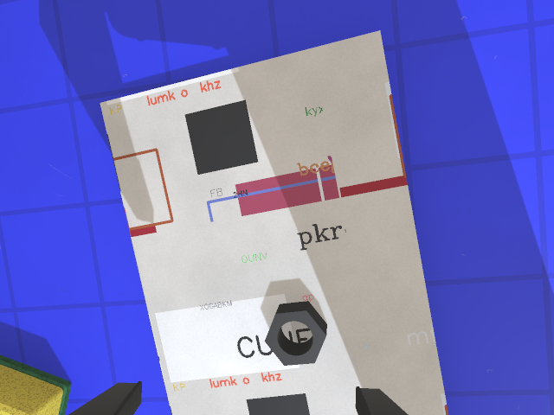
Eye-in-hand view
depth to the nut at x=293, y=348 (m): 0.187
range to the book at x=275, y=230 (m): 0.190
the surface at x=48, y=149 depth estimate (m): 0.216
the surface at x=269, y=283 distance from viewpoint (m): 0.193
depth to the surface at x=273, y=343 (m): 0.182
